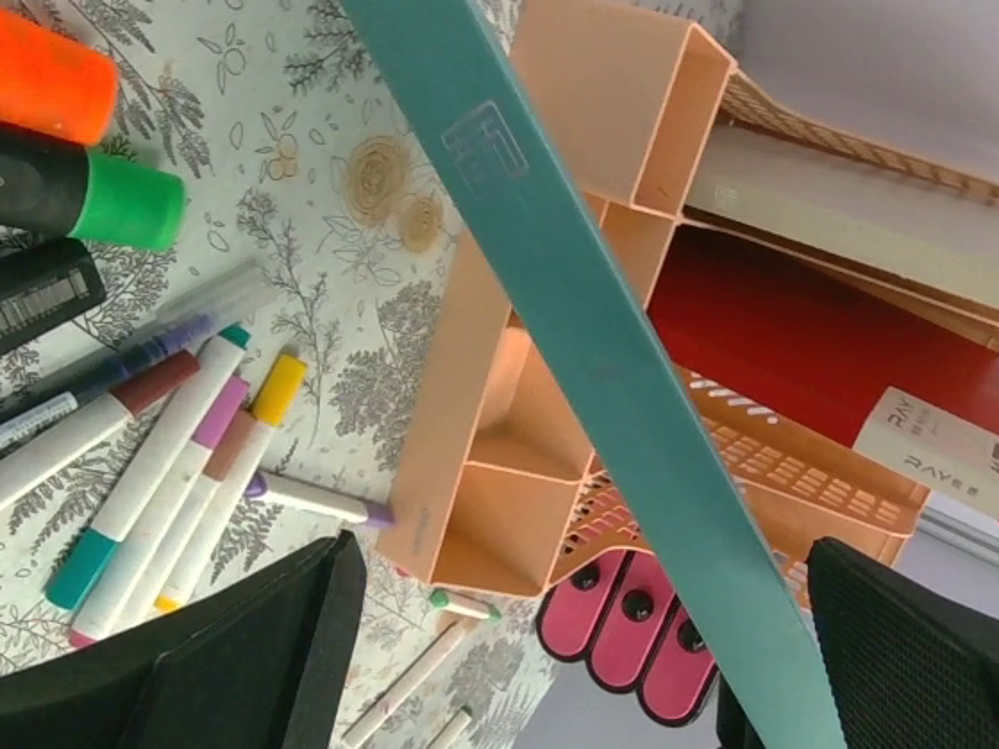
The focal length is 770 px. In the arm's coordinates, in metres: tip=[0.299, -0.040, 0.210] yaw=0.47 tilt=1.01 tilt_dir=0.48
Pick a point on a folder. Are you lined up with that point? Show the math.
Folder: at (615, 394)
Where the gripper would land if lowered vertically: (16, 231)
Error right in the picture: about 0.016 m
Error up in the picture: about 0.023 m (as if seen from straight overhead; perspective puts the point's pixel below the landing spot)
Picture right, in the arm's axes = (cos(yaw), sin(yaw)) = (cos(0.47), sin(0.47)) = (0.892, 0.453)
Picture up, in the arm's axes = (-sin(yaw), cos(yaw)) = (-0.453, 0.892)
Move = error right * picture right + error up * picture up = 0.016 * (0.892, 0.453) + 0.023 * (-0.453, 0.892) = (0.004, 0.028) m
Target = tip + move = (0.299, -0.040) + (0.004, 0.028) = (0.303, -0.012) m
Length of the move = sqrt(0.004^2 + 0.028^2) = 0.028 m
Lined up (within 0.02 m)? 0.028 >= 0.02, so no
